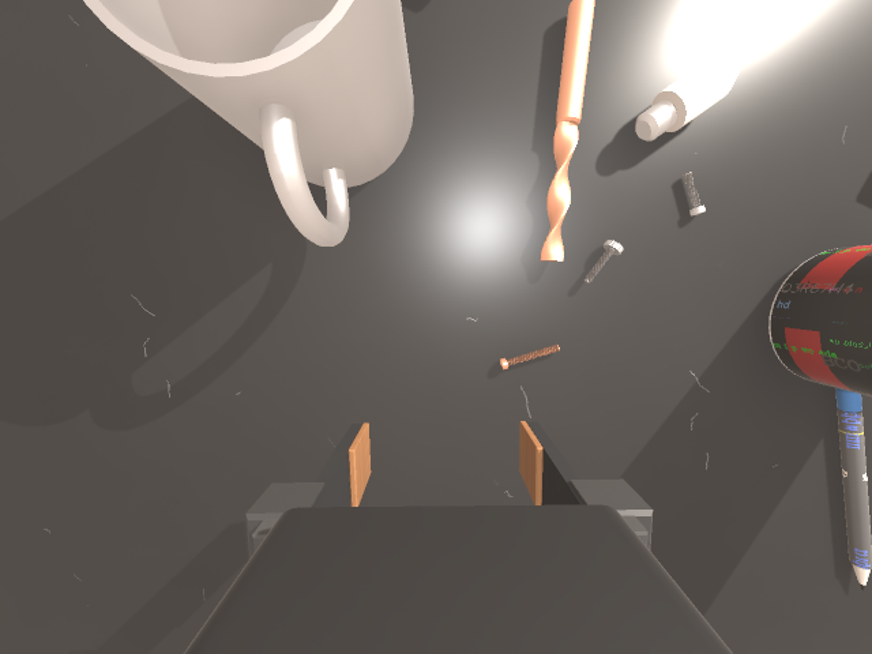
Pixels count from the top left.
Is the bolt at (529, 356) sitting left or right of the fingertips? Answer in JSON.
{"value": "right"}

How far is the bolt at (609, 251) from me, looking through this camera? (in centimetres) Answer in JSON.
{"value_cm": 16.9}

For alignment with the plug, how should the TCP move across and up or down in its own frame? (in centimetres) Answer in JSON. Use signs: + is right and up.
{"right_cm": 11.1, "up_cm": 15.1}

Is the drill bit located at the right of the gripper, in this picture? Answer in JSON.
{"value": true}

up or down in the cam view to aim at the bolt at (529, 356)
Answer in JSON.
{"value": "up"}

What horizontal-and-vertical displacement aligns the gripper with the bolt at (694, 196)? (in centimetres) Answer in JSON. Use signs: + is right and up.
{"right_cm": 12.9, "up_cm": 11.2}

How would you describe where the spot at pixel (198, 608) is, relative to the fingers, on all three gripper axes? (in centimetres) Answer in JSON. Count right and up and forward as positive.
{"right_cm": -15.5, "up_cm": -13.7, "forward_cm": 5.5}

